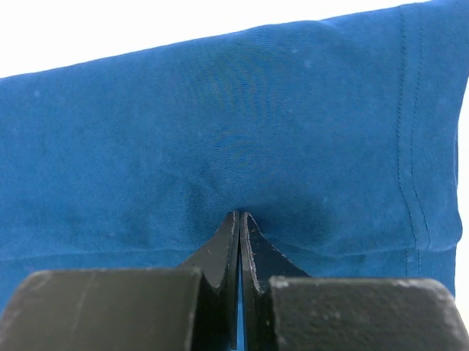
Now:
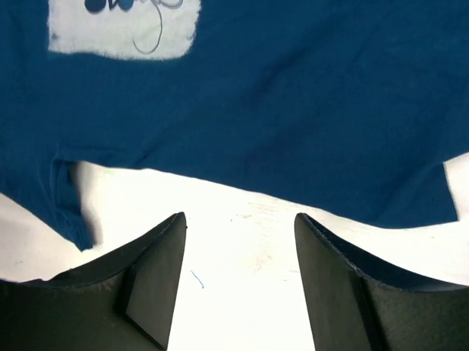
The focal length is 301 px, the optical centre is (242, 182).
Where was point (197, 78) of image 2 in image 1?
out of view
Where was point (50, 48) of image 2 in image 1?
out of view
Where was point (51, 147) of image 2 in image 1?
out of view
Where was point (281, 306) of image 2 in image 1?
out of view
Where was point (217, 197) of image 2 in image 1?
out of view
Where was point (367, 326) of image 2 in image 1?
on the gripper
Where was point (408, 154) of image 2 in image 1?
out of view
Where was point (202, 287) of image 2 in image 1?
out of view
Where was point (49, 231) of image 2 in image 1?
out of view
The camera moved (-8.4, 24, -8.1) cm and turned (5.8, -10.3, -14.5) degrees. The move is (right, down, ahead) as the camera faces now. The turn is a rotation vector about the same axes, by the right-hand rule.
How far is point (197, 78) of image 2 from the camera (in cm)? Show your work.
In image 1: out of view, so can't triangulate
Depth by eye ≈ 28.8 cm
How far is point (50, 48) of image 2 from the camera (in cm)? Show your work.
In image 1: out of view, so can't triangulate
Depth by eye ≈ 33.3 cm
